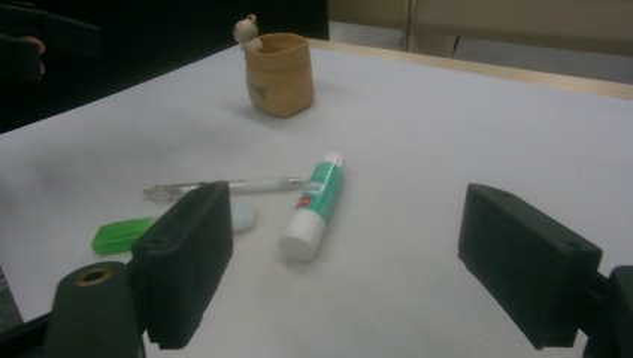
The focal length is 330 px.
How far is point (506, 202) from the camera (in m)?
0.083
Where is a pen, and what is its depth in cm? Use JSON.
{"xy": [163, 194], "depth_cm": 28.5}
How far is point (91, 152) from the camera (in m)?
0.363
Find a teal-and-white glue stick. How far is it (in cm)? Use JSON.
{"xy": [299, 242], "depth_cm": 20.8}
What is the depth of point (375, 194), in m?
0.266
